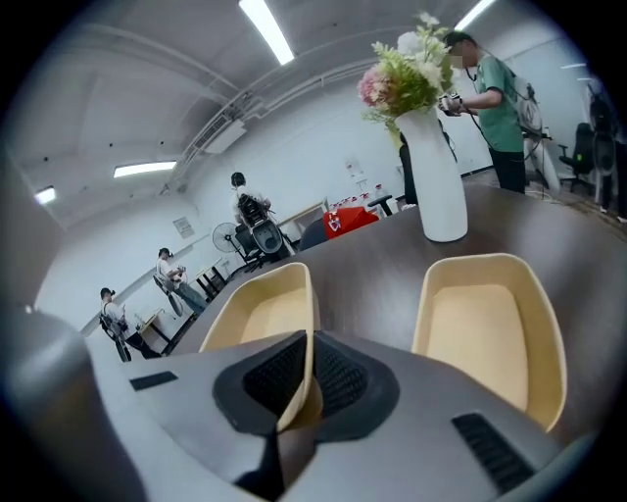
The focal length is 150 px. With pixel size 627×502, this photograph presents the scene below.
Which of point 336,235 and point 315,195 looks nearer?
point 336,235

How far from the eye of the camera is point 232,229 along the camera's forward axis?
329.1cm

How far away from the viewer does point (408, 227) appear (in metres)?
0.337

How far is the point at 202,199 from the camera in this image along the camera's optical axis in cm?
326.8

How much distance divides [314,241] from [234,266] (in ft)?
12.718

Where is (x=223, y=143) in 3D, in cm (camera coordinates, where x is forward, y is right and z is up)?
(229.2, -181.9, 231.6)

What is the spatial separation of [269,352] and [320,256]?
1.264ft

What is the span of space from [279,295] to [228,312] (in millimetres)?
66

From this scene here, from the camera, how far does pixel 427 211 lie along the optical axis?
228 mm

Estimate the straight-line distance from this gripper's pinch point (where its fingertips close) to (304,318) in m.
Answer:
0.047

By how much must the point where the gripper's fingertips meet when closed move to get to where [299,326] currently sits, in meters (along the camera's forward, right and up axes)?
(0.041, -0.008, -0.020)

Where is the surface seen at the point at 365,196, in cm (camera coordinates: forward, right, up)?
(232.0, 89.0, 103.1)

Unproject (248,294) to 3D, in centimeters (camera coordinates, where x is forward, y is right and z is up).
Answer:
(17.8, -8.3, -4.8)

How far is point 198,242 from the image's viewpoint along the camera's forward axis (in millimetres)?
3254

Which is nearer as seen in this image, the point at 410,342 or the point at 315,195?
the point at 410,342

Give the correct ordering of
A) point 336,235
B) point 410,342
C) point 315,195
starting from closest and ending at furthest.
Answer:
point 410,342 < point 336,235 < point 315,195

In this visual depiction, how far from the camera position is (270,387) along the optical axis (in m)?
0.065

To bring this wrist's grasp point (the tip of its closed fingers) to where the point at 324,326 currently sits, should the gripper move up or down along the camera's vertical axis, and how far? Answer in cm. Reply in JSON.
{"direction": "down", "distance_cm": 5.4}

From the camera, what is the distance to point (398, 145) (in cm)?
216.6

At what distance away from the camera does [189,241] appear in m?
3.001

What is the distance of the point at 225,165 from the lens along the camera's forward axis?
2.830 metres

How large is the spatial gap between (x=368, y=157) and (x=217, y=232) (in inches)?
147.46

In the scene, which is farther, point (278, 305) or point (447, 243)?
point (447, 243)

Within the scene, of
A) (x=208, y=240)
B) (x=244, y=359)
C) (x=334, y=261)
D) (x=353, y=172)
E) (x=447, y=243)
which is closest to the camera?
(x=244, y=359)

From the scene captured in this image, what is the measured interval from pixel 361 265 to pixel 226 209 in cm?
396.4

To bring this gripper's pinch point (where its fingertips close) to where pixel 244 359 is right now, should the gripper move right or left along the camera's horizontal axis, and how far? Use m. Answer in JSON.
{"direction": "left", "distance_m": 0.027}

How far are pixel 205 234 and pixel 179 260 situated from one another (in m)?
1.065
